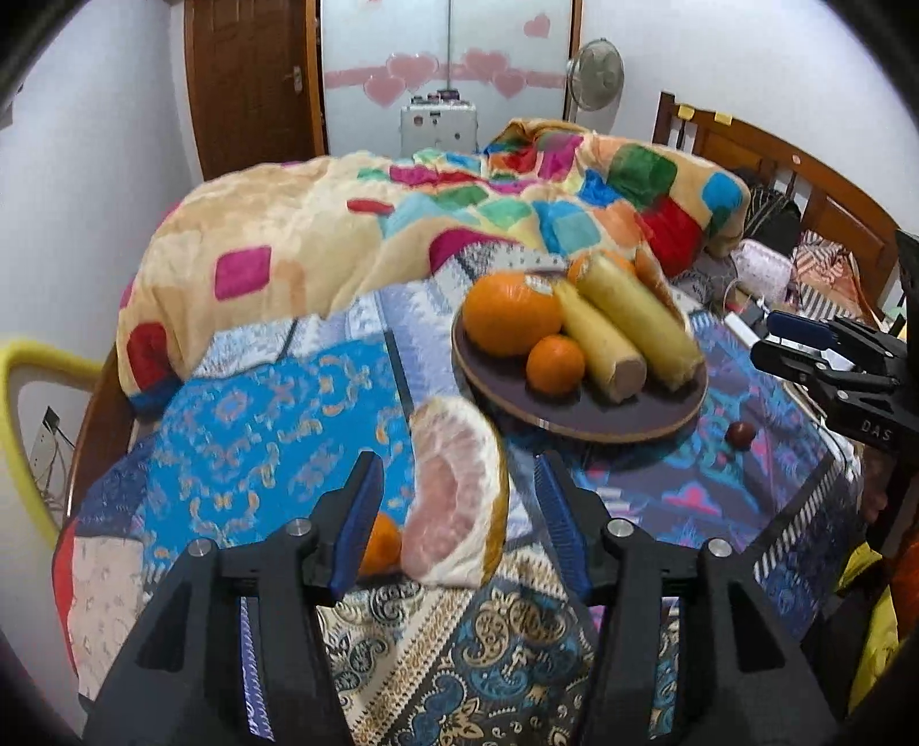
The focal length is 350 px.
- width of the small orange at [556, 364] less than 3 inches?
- Yes
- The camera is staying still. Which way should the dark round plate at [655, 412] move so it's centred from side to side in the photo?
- Left
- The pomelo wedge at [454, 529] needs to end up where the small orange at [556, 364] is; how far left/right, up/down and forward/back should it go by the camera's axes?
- 2.3 inches to the right, 3.1 inches up and 1.9 inches forward
